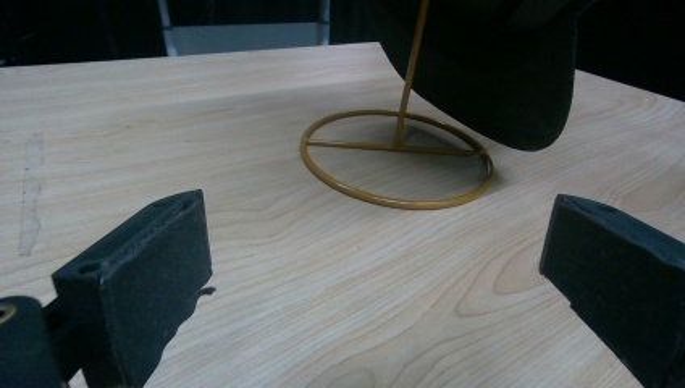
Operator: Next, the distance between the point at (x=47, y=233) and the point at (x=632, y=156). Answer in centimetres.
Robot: approx 46.3 cm
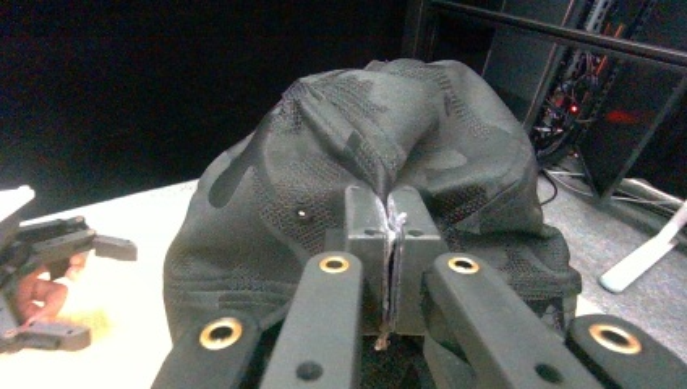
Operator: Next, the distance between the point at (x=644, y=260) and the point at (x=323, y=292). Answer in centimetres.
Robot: approx 174.2 cm
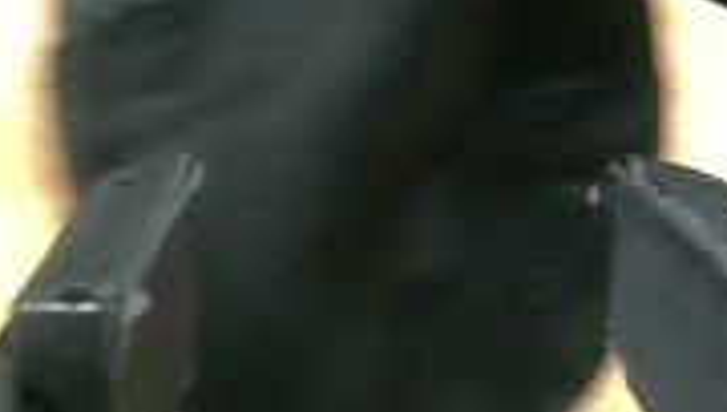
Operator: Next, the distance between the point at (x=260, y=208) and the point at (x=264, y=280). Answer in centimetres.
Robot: approx 1.3 cm
